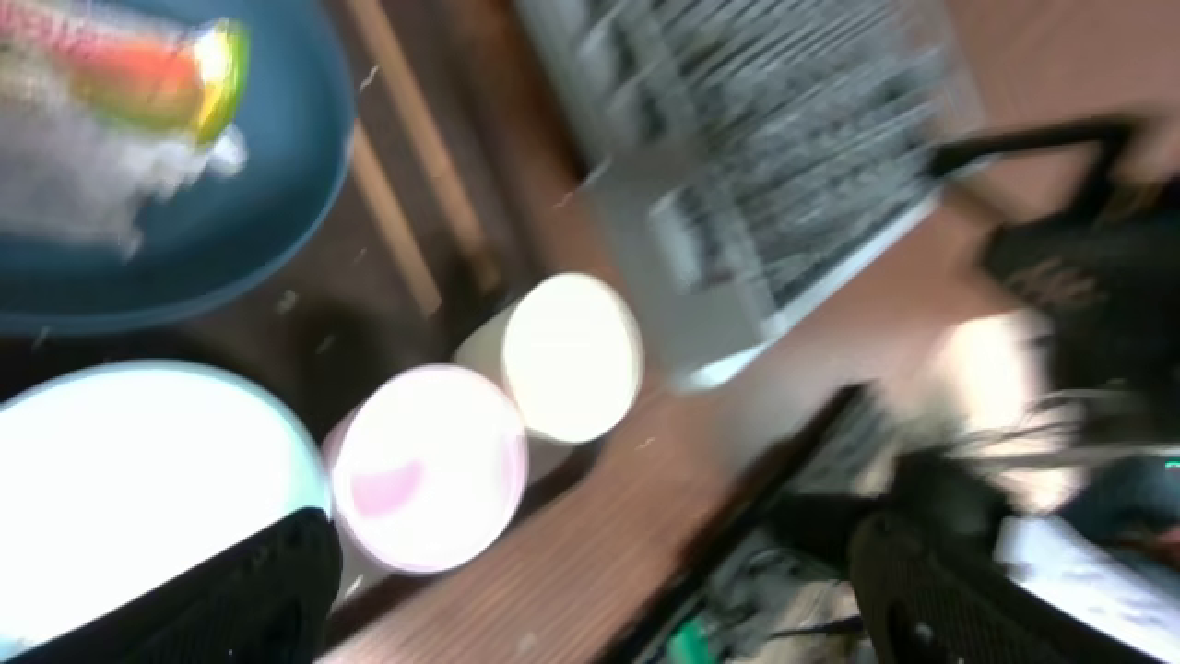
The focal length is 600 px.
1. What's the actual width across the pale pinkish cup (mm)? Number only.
83
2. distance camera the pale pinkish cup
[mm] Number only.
244
